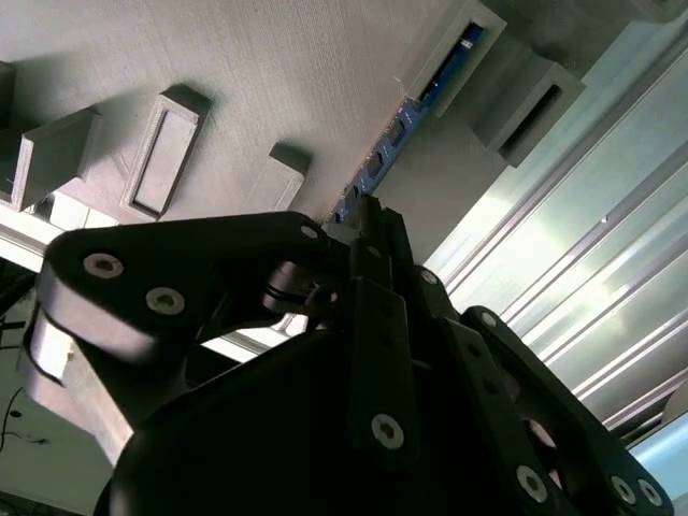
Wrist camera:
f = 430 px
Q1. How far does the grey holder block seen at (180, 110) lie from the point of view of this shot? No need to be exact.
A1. Roughly 16 cm.

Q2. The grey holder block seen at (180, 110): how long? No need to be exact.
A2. Roughly 6 cm.

